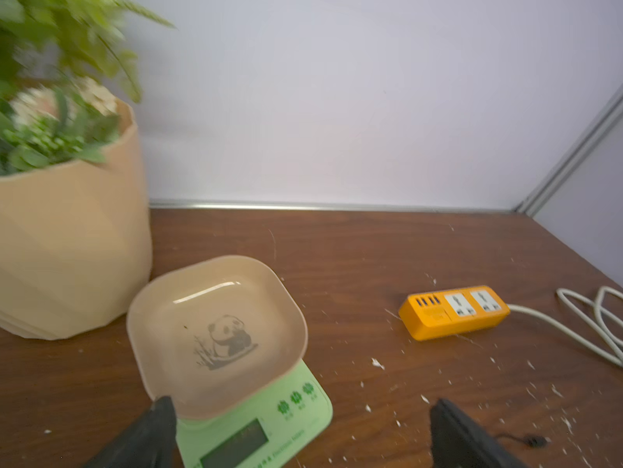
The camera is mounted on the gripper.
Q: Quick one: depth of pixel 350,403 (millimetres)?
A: 271 mm.
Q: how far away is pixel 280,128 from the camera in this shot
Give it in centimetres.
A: 45.3 cm.
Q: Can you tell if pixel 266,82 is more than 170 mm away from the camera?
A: Yes.
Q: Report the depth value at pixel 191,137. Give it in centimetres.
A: 42.0 cm.
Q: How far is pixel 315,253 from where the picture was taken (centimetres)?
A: 43.8 cm.
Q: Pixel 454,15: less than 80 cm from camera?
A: Yes.
